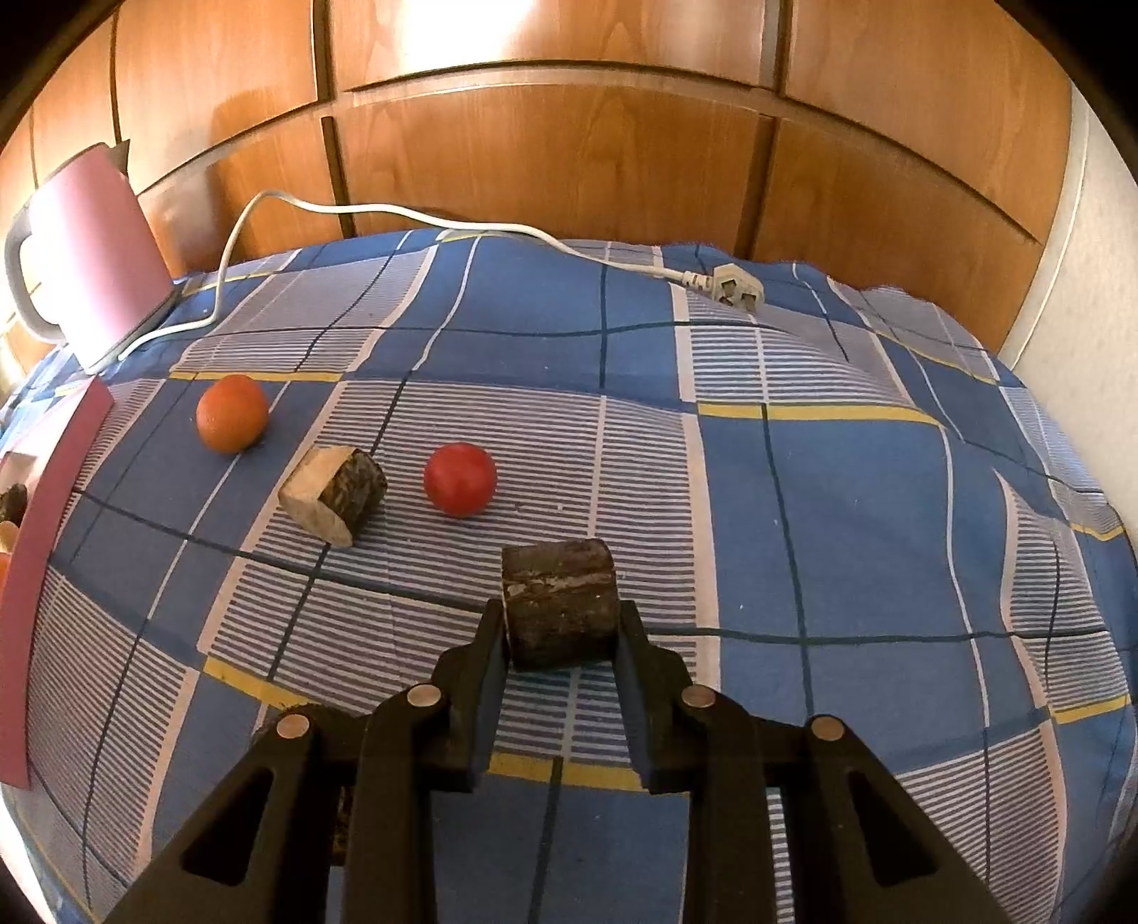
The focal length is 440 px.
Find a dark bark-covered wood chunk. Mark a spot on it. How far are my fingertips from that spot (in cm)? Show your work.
Where the fingertips would meet: pixel (562, 616), depth ≈ 12.9 cm
Dark bark-covered wood chunk: pixel (558, 603), depth ≈ 10.2 cm
Ahead = object depth - fingertip depth = 10.2 - 12.9 = -2.7 cm
Right of the fingertips ≈ -0.1 cm
Down from the fingertips ≈ -1.1 cm
Total distance = √(ahead² + right² + down²) = √((-2.7)² + (-0.1)² + (-1.1)²) = 2.9 cm
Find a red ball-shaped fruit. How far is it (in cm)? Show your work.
Location: (459, 479)
Edge pixels: (460, 442), (460, 518)
Size in the image = 518 - 442 = 76 px
Physical size ≈ 2.5 cm
Depth = focal length · physical size / size in the image = 440 · 2.5 / 76 = 14.5 cm
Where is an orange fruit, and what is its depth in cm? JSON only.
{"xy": [231, 412], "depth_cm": 15.2}
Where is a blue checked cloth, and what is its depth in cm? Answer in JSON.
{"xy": [818, 497], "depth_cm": 15.8}
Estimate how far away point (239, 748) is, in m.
0.091
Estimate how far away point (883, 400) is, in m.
0.159
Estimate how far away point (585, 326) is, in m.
0.218
